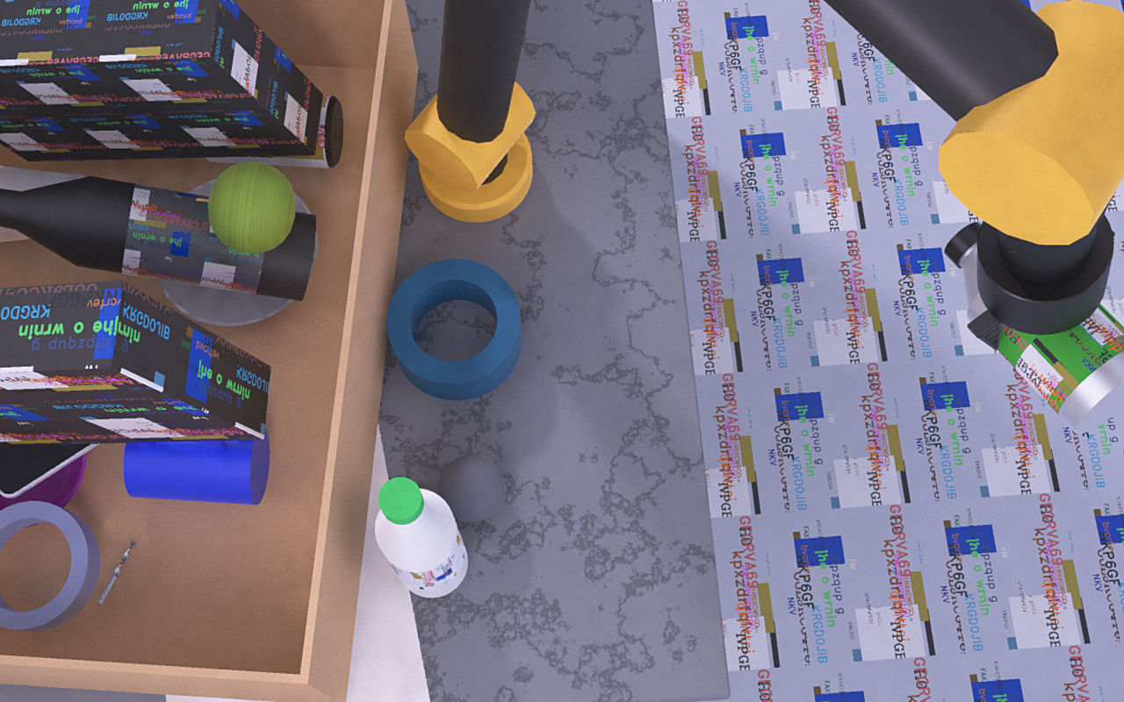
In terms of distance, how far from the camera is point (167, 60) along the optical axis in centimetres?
103.2

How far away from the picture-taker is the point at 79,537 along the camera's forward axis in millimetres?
1115

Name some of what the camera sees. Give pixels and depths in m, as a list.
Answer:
- ball (471, 487): 1.136 m

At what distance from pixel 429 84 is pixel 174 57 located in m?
0.342

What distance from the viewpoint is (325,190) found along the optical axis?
1.284 meters

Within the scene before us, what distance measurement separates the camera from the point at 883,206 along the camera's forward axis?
2.138 m

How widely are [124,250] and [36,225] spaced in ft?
0.234

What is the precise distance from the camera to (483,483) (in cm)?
113.9

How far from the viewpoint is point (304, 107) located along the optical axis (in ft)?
3.852

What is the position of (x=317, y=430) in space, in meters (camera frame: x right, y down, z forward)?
(-0.213, 0.069, 1.206)

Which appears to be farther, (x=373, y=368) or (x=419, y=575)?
(x=373, y=368)

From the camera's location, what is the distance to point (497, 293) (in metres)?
1.202

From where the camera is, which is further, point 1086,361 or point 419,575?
point 419,575

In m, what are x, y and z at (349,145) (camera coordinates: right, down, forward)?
(-0.200, -0.194, 1.300)

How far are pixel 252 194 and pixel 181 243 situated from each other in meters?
0.093

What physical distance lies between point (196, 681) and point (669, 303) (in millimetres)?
521

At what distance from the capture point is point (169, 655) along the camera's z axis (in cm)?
114.2

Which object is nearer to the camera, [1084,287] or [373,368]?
[1084,287]
